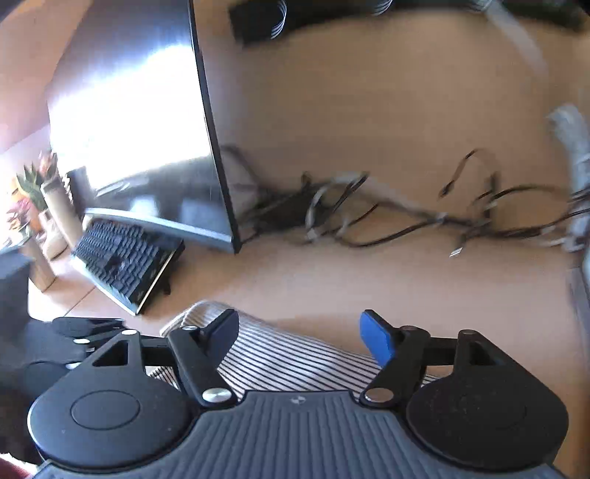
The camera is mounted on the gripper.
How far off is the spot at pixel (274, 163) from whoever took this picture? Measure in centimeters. around 45.4 centimeters
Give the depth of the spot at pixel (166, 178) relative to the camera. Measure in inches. around 10.7 inches
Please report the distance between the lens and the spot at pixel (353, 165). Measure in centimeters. around 37.8 centimeters
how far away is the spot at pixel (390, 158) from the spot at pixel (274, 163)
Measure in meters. around 0.200 meters
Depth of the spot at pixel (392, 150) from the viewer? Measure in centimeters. around 33.4 centimeters
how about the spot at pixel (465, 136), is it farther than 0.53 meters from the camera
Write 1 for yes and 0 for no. 0
